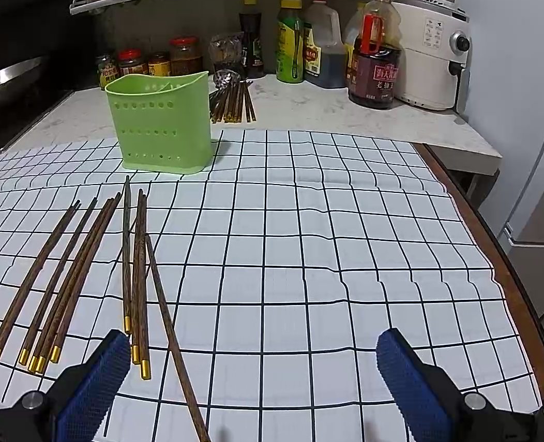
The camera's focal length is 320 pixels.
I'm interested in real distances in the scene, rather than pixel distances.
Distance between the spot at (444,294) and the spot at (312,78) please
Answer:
69.7 cm
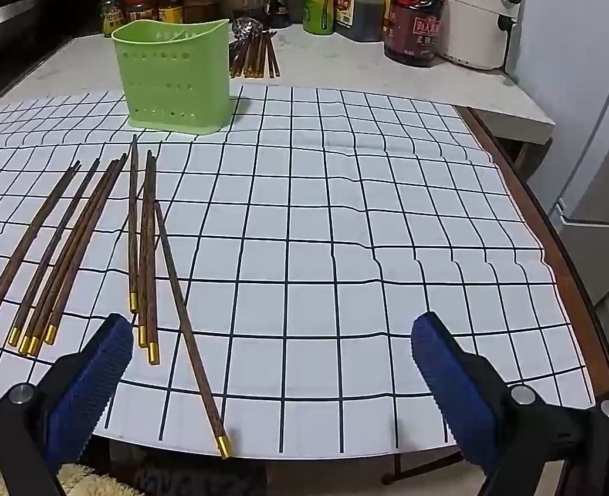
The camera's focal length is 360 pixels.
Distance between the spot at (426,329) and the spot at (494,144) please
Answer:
49.2 cm
